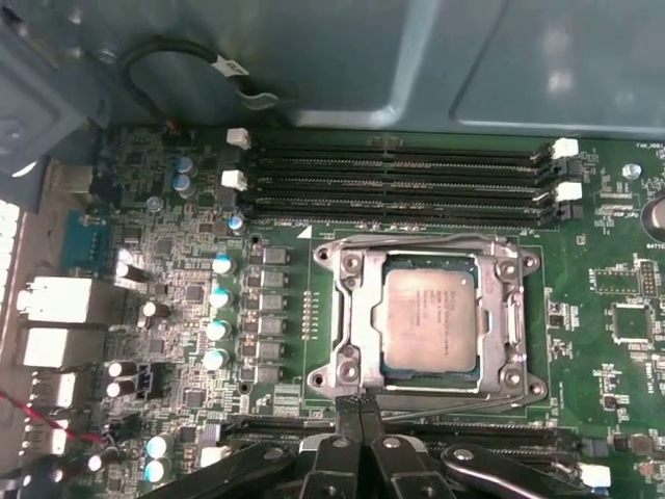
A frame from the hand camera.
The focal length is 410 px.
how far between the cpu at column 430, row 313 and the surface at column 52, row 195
About 0.167 m
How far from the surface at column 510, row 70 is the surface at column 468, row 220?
About 0.065 m
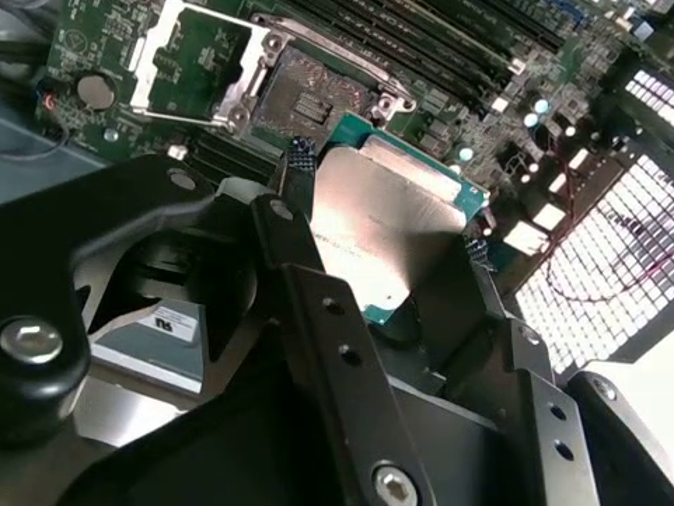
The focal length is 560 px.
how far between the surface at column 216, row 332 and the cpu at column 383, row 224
About 0.059 m
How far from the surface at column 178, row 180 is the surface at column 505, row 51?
About 0.252 m
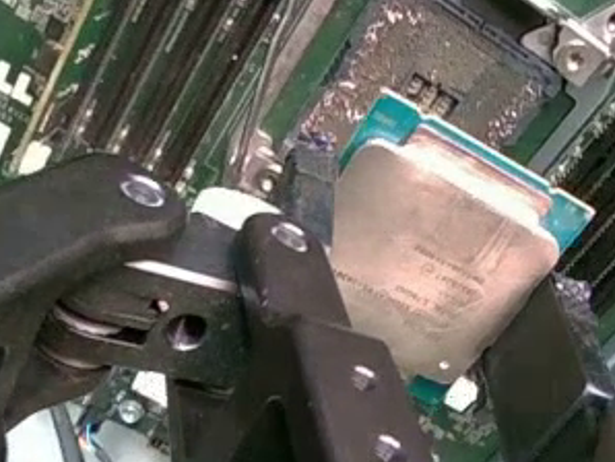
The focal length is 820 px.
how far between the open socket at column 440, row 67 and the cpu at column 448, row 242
About 0.079 m
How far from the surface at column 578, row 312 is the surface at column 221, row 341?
About 0.067 m
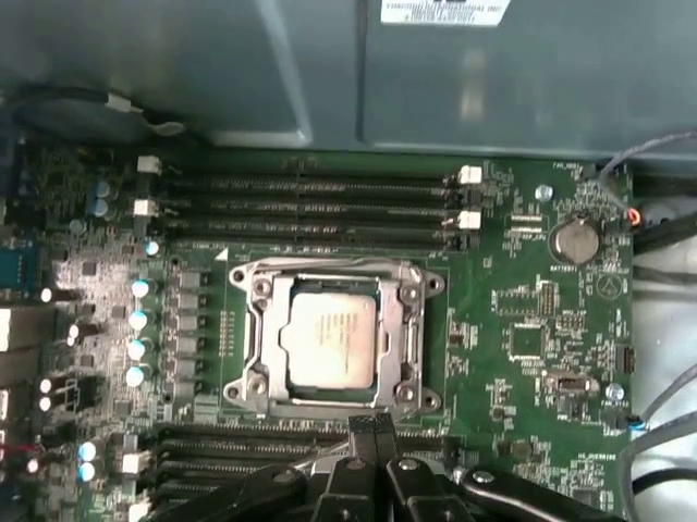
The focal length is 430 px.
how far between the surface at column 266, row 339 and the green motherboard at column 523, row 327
About 0.122 m
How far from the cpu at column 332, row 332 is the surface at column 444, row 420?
About 0.068 m
